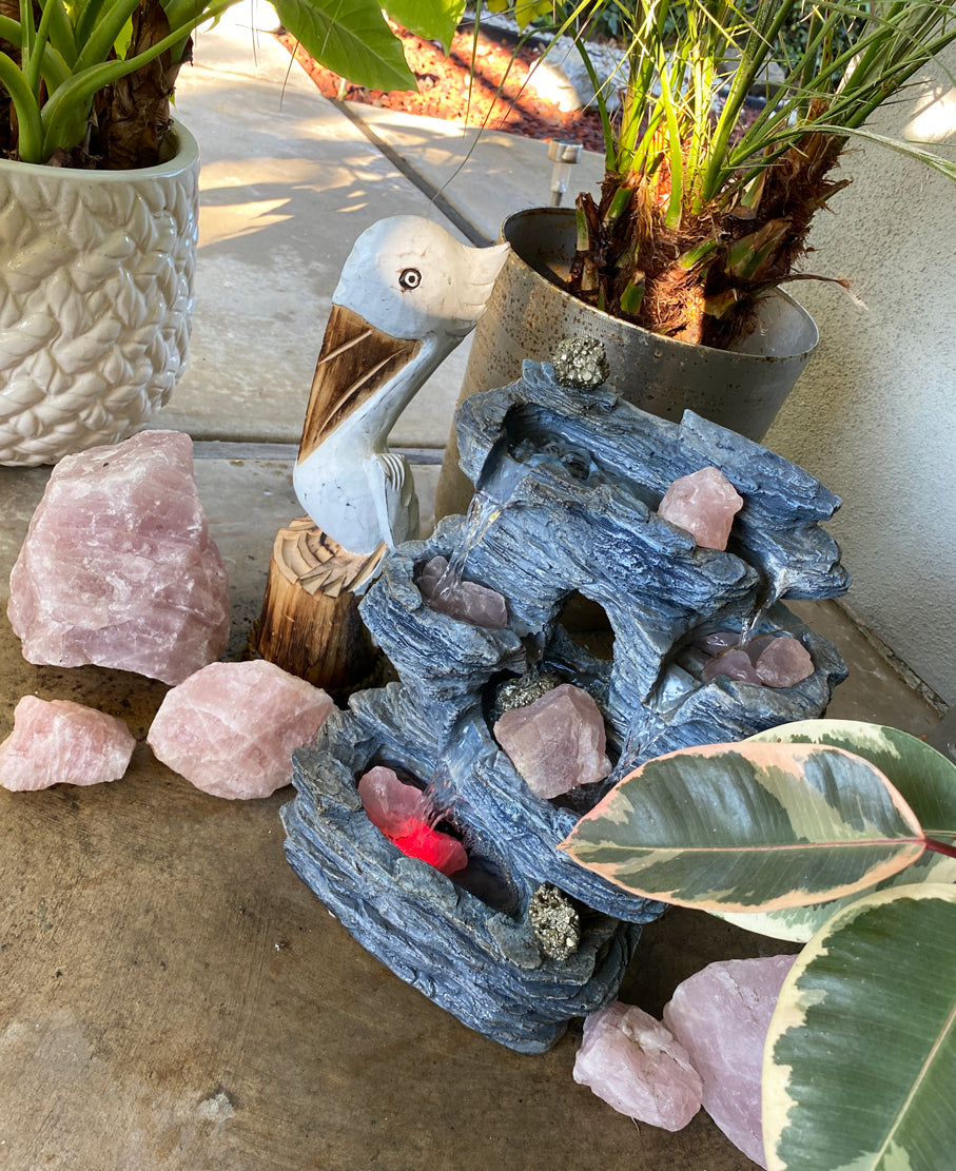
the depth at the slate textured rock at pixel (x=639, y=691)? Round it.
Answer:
Estimated at 81 cm.
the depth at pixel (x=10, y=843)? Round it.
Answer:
Estimated at 89 cm.
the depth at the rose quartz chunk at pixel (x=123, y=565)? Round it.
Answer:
Estimated at 95 cm.
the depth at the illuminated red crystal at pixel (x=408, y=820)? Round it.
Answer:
Estimated at 91 cm.
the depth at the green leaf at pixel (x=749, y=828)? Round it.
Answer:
Estimated at 67 cm.
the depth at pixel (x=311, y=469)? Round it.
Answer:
Estimated at 95 cm.
